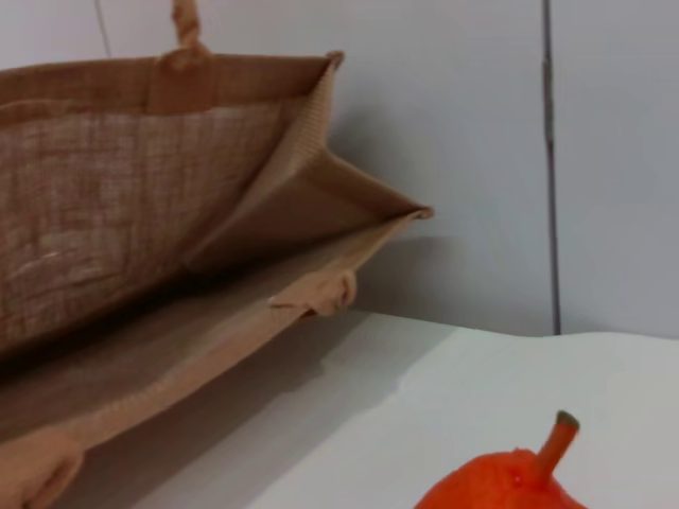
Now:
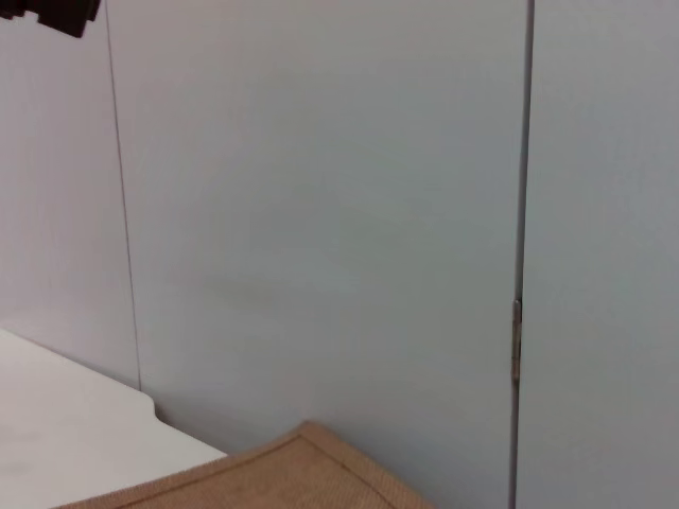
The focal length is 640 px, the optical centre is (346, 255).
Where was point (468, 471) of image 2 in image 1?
[508, 241]
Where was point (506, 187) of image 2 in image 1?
out of view
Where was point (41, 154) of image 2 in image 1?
[13, 43]
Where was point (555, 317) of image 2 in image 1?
[584, 57]
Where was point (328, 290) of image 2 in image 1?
[345, 100]
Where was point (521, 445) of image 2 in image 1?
[559, 200]
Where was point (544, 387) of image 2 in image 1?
[579, 134]
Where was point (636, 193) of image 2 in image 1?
out of view
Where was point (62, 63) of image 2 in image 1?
out of view
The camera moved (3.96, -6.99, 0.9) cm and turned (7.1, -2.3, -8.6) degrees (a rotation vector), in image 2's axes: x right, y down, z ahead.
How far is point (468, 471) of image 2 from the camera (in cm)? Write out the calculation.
Match in image 1: (508, 241)
Lens distortion: small
With the camera's turn undone = (508, 241) rotated by (-7.1, 2.3, 8.6) degrees = (531, 347)
Shift in y = 347 - 471 = -124 px
Pixels from centre = 347 - 255 = 92 px
Depth = (focal length * move down - pixels from centre * move ahead) / shift = (640 * (-6.99) - 92 * 0.9) / (-124) = (-4473.6 - 82.8) / (-124) = -4556.4 / (-124) = 36.7 cm
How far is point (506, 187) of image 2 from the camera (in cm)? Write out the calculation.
Match in image 1: out of view, so can't triangulate
Depth by eye ≈ 32.5 cm
